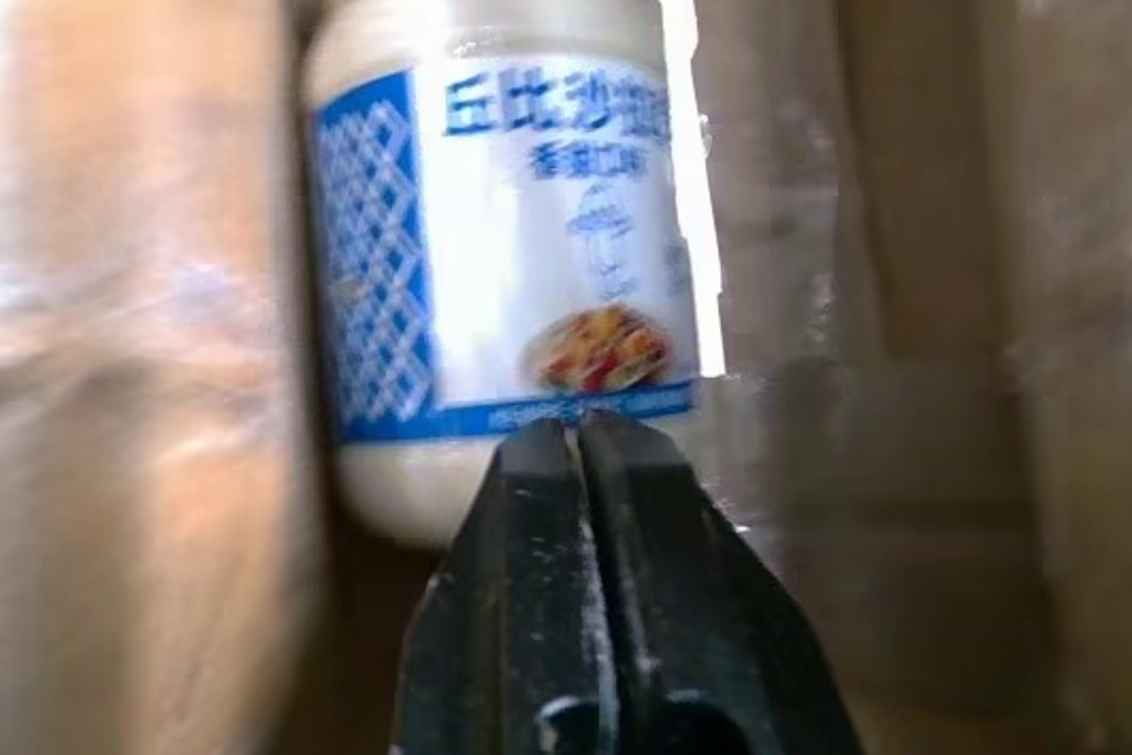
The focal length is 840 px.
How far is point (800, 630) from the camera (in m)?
0.065
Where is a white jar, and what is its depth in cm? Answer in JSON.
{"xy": [508, 276], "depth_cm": 10.8}
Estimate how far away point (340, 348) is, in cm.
11.5
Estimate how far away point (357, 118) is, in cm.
11.0
